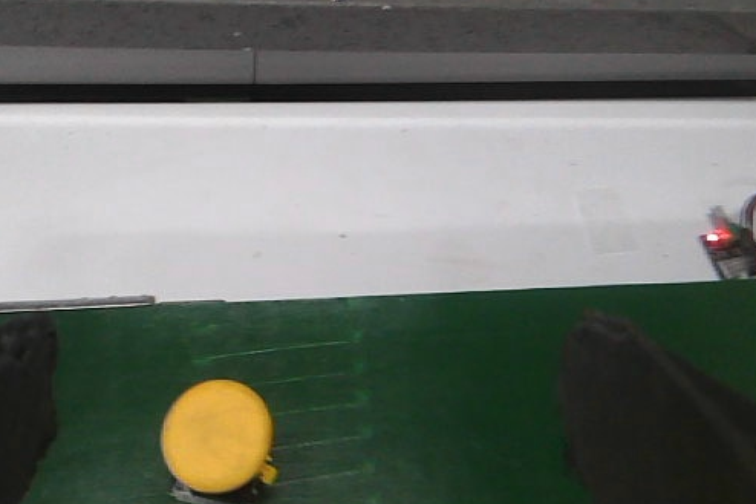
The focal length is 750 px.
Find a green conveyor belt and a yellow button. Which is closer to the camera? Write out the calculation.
Green conveyor belt: at (427, 481), depth: about 32.7 cm
Yellow button: at (216, 435), depth: about 27.3 cm
Compare the depths: 27.3 < 32.7
Closer to the camera: yellow button
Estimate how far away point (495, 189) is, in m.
0.491
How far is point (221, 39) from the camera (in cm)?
45.4
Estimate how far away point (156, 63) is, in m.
0.485
